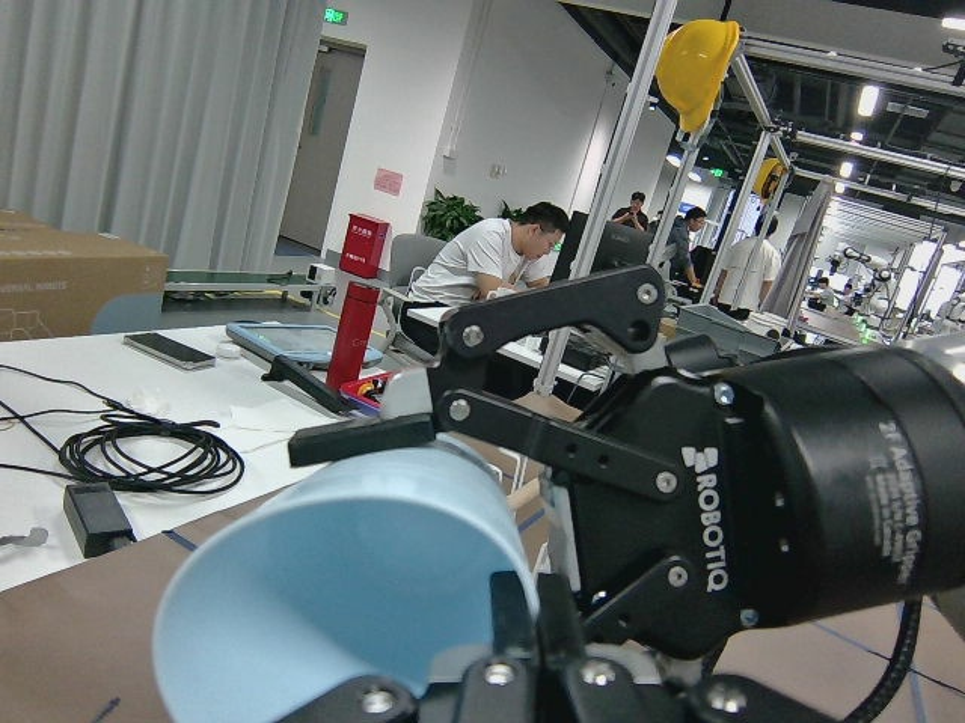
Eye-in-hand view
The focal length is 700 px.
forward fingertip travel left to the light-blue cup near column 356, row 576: 0.030 m
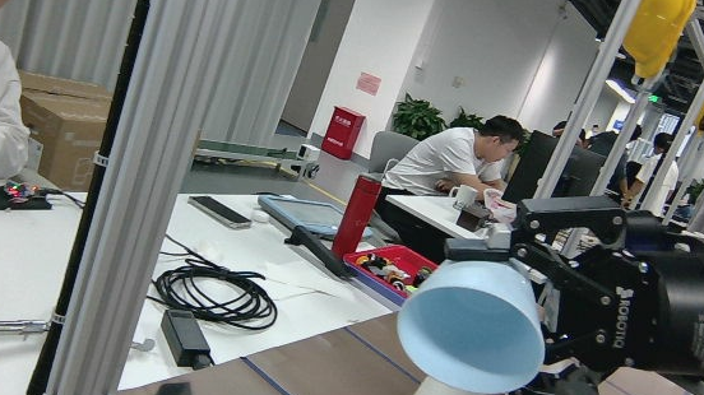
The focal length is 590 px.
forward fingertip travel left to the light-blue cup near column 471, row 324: 0.245 m
